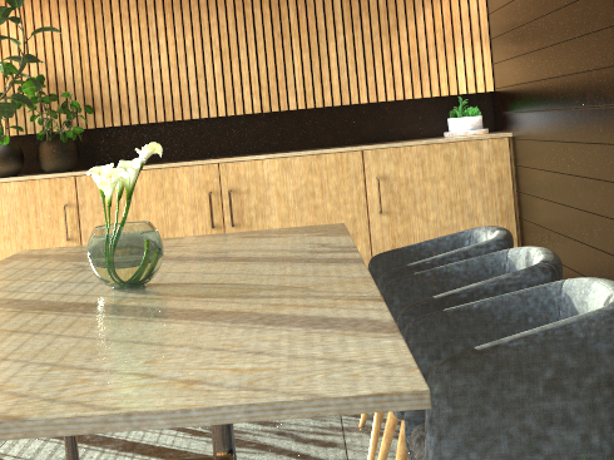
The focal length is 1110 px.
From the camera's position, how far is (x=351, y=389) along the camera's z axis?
2.35 metres

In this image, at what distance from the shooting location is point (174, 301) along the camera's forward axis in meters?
3.79

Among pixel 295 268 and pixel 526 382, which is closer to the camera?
pixel 526 382

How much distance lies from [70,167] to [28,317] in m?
6.09

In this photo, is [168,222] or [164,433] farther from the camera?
[168,222]

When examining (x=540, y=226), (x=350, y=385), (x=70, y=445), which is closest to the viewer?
(x=350, y=385)

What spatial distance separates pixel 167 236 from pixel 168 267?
470 centimetres

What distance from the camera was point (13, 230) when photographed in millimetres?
9426

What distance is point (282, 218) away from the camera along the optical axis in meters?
9.44

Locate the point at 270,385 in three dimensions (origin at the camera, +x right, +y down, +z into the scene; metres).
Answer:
(-0.08, 0.33, 2.44)

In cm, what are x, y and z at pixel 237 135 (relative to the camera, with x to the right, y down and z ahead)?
(-64, -86, 1018)

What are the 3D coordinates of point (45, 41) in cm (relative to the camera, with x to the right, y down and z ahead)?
(-237, -170, 988)

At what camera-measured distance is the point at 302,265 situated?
14.7 ft

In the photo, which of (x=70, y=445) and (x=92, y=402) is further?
(x=70, y=445)

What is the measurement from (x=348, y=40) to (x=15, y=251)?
3.47m

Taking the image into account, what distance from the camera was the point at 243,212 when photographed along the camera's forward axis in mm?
9436

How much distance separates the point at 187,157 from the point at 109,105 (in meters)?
0.86

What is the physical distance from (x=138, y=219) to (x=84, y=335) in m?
6.23

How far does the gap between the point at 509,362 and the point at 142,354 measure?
97 cm

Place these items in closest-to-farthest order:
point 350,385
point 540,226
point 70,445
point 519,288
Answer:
point 350,385
point 70,445
point 519,288
point 540,226

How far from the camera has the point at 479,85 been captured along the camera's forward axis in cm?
996

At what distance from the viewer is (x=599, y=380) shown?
3075 mm

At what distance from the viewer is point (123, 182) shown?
4247mm
